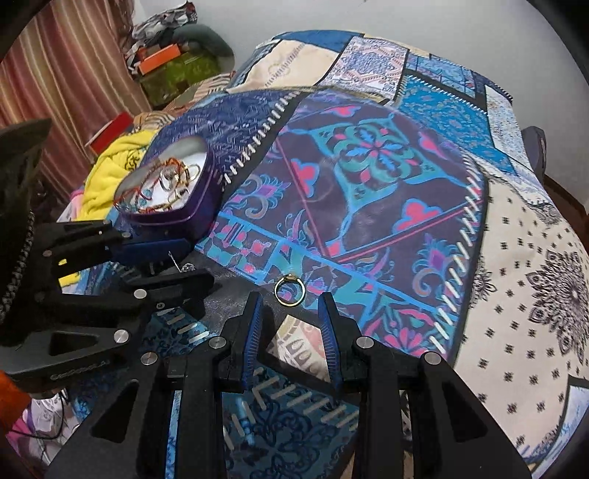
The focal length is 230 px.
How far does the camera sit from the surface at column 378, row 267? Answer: Around 14.0 cm.
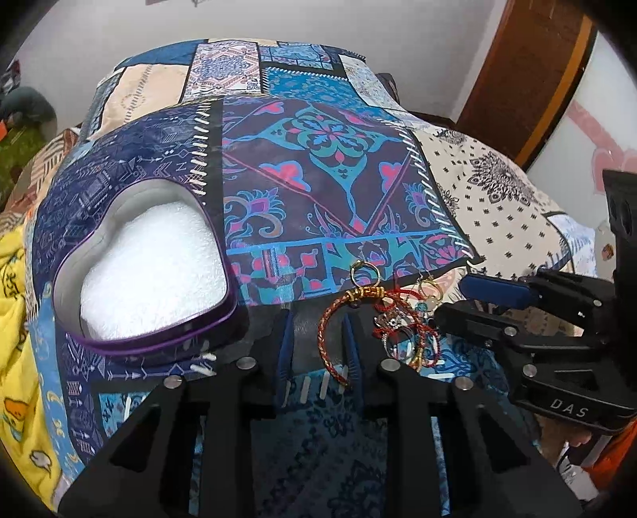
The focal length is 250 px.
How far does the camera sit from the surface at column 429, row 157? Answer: Around 22.8 cm.
